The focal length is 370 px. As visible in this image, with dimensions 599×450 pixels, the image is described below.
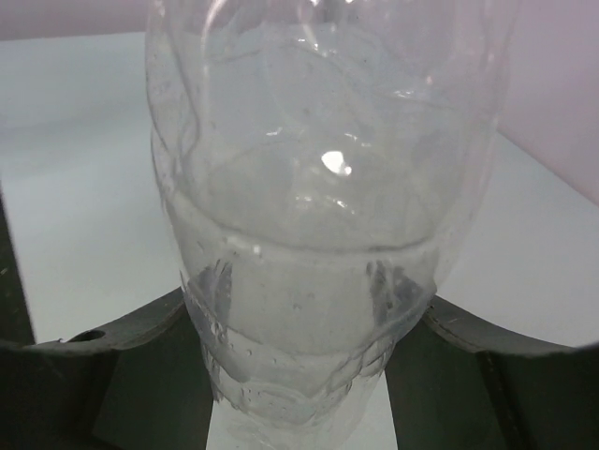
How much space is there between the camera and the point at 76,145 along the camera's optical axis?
0.424 metres

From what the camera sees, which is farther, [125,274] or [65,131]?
[65,131]

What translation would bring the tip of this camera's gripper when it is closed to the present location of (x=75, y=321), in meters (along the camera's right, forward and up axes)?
(-0.186, 0.148, -0.060)

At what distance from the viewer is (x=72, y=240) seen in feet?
1.130

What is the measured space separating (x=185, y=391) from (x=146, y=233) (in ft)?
0.987

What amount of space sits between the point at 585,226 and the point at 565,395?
1.927ft

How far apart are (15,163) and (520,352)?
19.20 inches

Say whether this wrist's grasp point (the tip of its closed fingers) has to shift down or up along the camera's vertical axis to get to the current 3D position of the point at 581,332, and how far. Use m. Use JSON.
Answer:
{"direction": "down", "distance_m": 0.095}

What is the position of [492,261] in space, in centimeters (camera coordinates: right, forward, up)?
(22.3, 42.9, -4.0)

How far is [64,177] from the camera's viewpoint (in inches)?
15.35

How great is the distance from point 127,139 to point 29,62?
0.722 ft

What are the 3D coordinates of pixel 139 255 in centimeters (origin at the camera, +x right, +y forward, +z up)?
(-15.6, 34.7, -2.7)

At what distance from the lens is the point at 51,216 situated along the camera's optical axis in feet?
1.171

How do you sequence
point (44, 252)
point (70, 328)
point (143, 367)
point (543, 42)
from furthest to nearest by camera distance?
1. point (543, 42)
2. point (44, 252)
3. point (70, 328)
4. point (143, 367)

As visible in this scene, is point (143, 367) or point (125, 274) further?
point (125, 274)

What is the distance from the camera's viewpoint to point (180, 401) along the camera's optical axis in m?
0.089

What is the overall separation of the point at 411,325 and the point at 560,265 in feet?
1.473

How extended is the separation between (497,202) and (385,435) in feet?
1.181

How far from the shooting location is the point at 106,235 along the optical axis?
1.161ft

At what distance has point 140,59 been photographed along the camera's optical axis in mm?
565

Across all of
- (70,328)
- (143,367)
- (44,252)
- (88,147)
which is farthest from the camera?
(88,147)

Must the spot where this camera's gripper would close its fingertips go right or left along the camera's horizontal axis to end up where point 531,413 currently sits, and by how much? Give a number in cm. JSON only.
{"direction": "right", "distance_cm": 3.4}

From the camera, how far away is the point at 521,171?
566 millimetres

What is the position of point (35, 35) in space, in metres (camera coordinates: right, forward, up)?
(-0.431, 0.582, 0.308)

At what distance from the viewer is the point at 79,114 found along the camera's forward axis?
0.458 metres

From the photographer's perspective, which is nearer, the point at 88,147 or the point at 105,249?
the point at 105,249

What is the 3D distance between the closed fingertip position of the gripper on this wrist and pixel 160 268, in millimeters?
235
